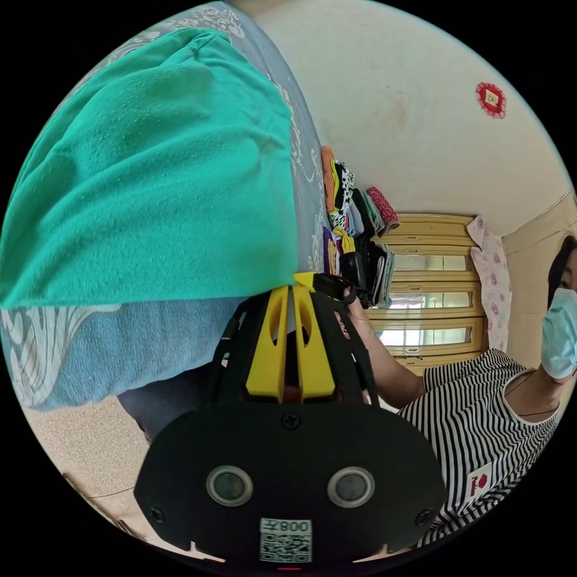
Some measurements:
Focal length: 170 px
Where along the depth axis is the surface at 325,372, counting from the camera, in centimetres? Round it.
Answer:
around 7 centimetres
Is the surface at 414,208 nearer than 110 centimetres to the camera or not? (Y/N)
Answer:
N
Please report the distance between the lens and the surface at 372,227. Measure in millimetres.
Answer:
around 1206 millimetres
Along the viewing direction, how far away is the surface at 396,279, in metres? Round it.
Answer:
around 1.61 metres
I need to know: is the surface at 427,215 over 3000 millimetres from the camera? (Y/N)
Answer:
N
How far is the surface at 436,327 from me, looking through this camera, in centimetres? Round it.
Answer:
around 138 centimetres
